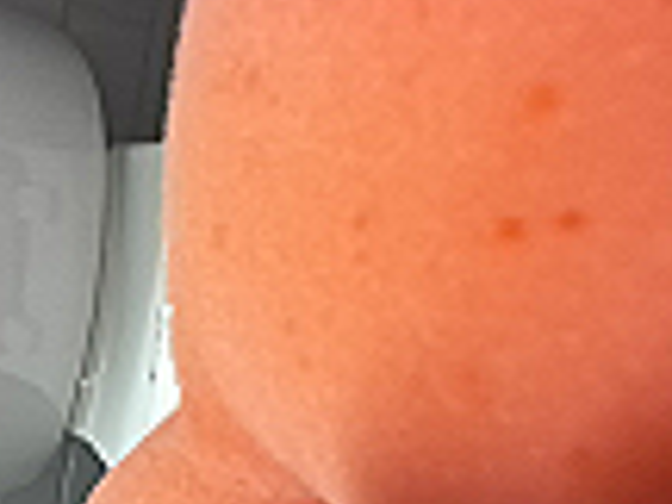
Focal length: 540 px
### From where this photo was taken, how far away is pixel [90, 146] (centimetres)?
36.3 cm

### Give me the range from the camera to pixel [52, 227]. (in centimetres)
34.3 cm

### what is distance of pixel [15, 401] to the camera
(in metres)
0.350 m

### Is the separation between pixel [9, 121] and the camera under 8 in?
no

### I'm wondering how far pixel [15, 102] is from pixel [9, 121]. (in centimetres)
1.4 cm

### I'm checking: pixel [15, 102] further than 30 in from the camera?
no

